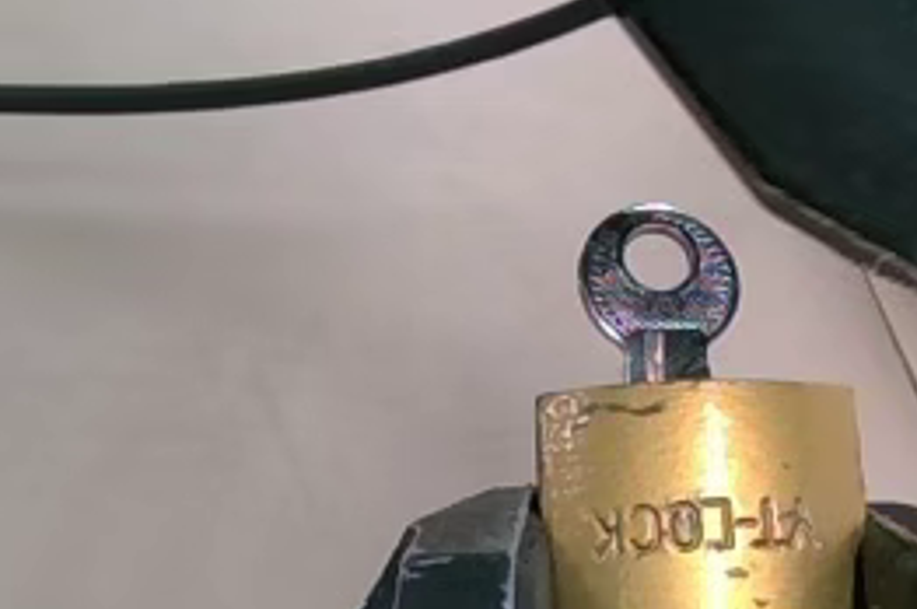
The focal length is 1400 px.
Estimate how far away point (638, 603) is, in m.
0.09
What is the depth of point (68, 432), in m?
0.25
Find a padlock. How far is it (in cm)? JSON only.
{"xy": [698, 558], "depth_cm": 9.3}
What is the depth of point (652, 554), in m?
0.09
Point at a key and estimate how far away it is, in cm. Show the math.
Pixel: (652, 295)
Edges: (582, 294), (740, 294)
Size in the image = 740 - 582 = 158 px
Real size: about 1.2 cm
Distance from the camera = focal length * real size / size in the image = 1400 * 1.2 / 158 = 10.6 cm
